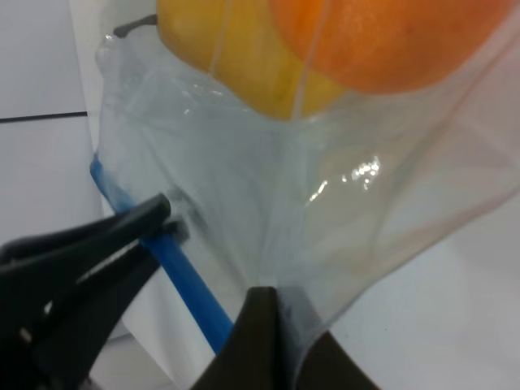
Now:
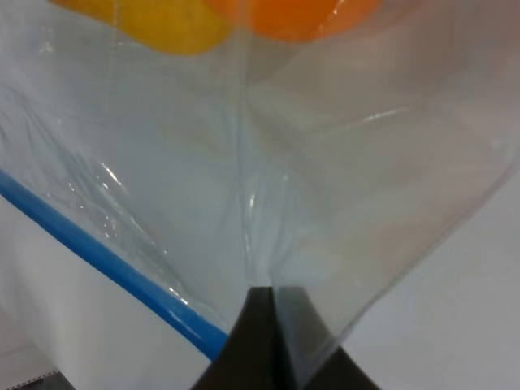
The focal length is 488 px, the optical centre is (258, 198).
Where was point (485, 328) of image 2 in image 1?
out of view
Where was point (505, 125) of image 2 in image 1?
out of view
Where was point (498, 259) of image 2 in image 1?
out of view
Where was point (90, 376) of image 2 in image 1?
out of view
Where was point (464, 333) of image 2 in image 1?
out of view
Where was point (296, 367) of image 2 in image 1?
on the gripper
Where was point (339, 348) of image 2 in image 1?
on the gripper
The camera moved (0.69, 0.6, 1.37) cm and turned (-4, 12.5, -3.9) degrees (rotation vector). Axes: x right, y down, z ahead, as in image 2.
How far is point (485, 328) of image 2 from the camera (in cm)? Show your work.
Same point in image 1: out of view, so can't triangulate
Depth ≈ 14.4 cm
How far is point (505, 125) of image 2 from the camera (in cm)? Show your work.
Same point in image 1: out of view, so can't triangulate
Depth ≈ 13.1 cm
